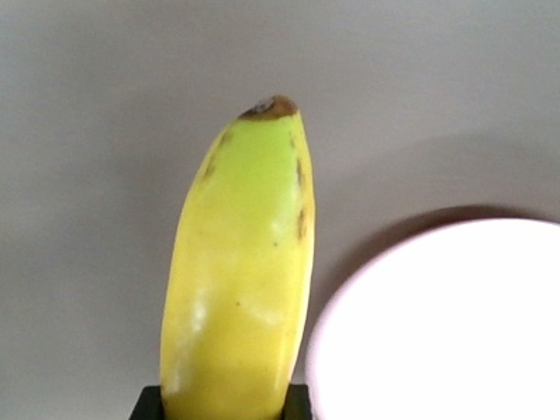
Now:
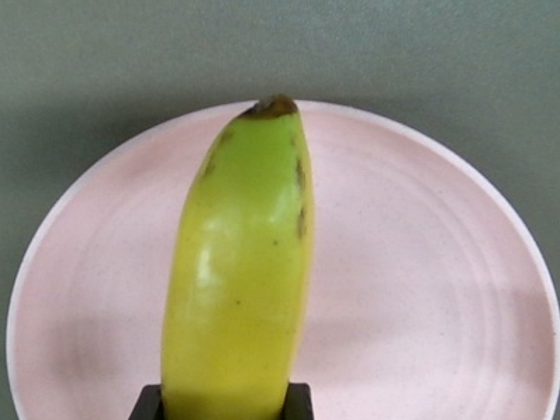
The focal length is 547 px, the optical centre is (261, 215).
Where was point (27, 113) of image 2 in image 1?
hidden
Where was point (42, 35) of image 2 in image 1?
hidden
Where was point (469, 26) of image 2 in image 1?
out of view
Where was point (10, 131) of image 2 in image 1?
hidden
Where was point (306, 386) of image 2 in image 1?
on the gripper
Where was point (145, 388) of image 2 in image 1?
on the gripper
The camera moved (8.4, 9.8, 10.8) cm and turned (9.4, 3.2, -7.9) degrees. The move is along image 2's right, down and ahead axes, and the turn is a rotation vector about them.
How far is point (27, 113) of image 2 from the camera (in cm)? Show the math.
In image 1: hidden, so can't triangulate
Depth ≈ 19.8 cm
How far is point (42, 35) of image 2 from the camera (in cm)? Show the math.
In image 1: hidden, so can't triangulate
Depth ≈ 19.0 cm
